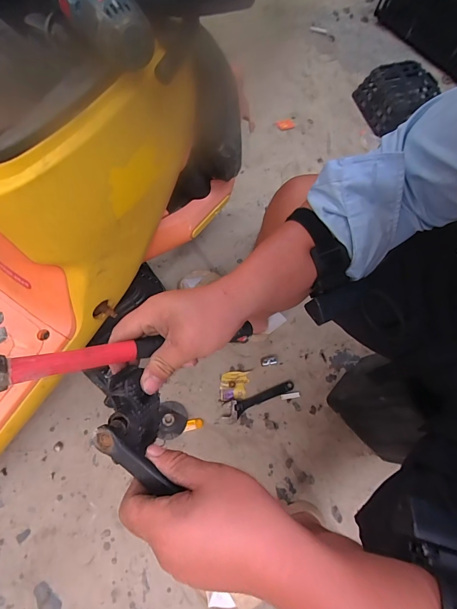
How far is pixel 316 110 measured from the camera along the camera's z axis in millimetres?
1507

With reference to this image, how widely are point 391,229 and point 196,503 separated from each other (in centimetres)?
31.3

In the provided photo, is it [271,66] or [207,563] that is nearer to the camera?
[207,563]

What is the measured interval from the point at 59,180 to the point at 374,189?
323 mm

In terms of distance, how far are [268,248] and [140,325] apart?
147mm

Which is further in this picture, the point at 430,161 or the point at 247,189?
the point at 247,189

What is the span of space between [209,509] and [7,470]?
0.765 meters

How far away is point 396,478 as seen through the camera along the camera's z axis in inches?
15.19

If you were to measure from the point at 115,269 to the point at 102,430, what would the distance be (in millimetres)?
342

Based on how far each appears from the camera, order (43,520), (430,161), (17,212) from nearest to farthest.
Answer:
(430,161) < (17,212) < (43,520)

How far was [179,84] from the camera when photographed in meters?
0.404

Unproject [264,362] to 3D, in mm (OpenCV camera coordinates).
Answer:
(95, 156, 883)

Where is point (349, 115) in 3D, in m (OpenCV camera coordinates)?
(0.547, -0.857, 1.497)

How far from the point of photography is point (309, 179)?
0.450 m

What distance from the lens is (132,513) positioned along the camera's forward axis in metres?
0.241

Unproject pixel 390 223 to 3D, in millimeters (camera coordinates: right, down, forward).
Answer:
(168, -84, 342)

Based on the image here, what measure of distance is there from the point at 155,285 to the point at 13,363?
0.566 meters

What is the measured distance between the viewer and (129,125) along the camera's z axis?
1.233ft

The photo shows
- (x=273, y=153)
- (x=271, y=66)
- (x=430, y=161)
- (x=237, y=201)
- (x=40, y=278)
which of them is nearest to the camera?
(x=430, y=161)

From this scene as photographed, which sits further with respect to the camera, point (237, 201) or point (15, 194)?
point (237, 201)

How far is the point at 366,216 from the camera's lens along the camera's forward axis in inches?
12.92

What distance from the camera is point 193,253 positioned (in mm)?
1040

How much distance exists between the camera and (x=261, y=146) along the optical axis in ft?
4.341
